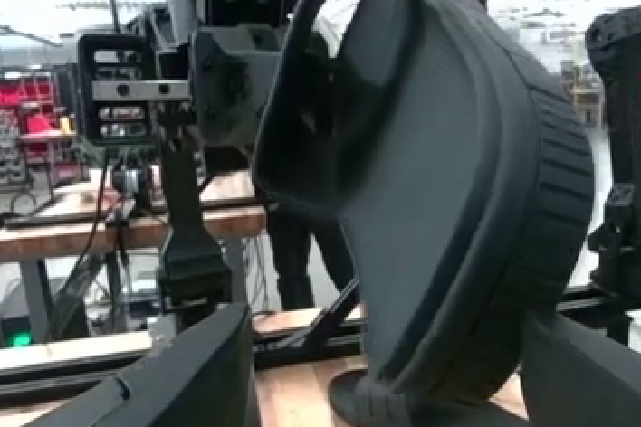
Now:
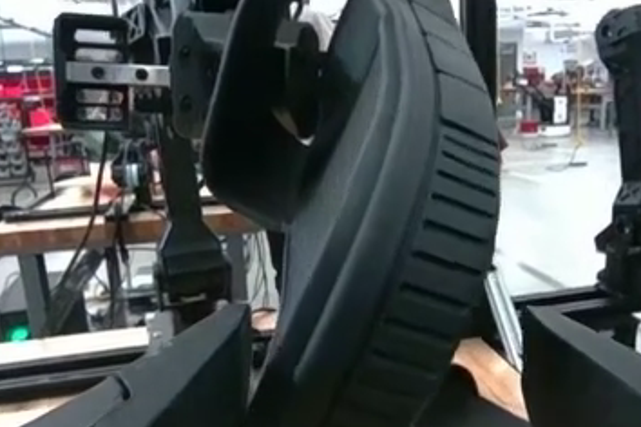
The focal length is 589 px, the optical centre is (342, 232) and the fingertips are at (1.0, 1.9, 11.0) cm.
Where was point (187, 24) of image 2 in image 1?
[207, 38]
